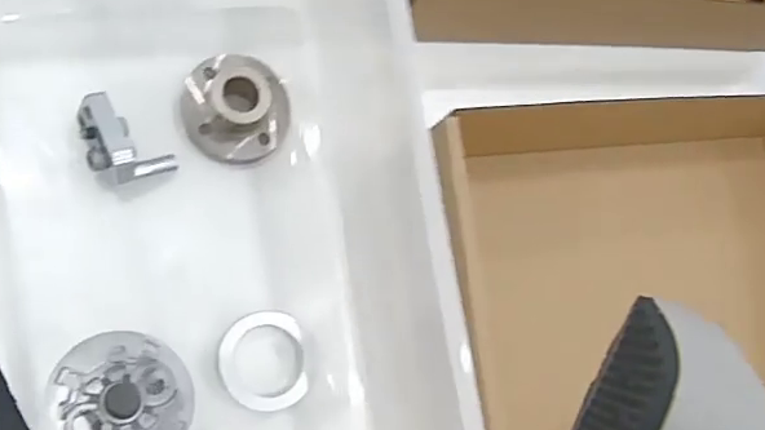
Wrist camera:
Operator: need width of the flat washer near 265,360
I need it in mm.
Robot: 43 millimetres
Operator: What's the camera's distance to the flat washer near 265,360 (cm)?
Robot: 31.8 centimetres
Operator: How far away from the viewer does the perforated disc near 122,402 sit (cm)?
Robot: 24.9 centimetres
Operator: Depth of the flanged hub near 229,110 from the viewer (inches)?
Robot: 11.9 inches
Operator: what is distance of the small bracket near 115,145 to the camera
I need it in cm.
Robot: 28.7 centimetres
